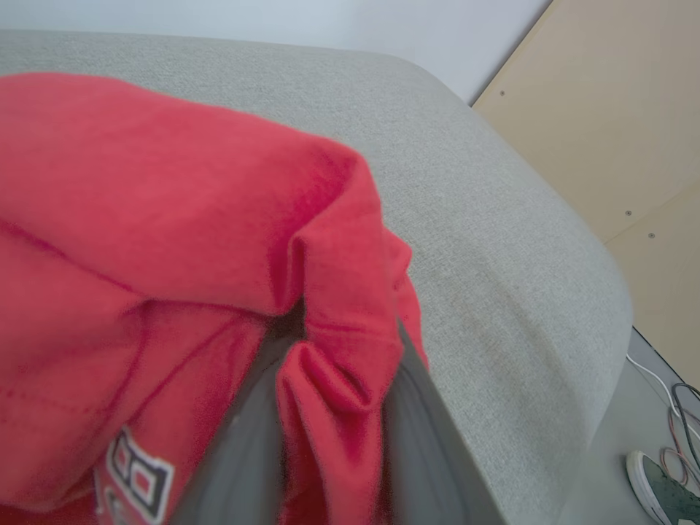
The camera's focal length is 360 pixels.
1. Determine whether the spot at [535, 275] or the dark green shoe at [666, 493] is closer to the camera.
the spot at [535, 275]
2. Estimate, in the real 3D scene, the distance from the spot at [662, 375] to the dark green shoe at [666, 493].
approximately 0.450 m
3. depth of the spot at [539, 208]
approximately 0.452 m
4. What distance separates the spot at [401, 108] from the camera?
approximately 0.415 m
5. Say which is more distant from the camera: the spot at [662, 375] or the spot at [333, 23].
the spot at [662, 375]
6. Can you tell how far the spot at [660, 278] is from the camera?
approximately 0.972 m
